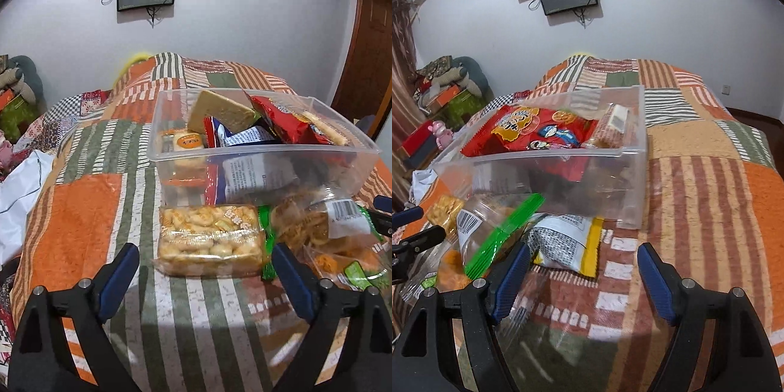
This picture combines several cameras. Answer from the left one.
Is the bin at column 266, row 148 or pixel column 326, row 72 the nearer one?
the bin at column 266, row 148
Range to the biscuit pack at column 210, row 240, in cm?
approx. 12.1 cm
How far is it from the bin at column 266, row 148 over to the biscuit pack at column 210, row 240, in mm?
approx. 74 mm
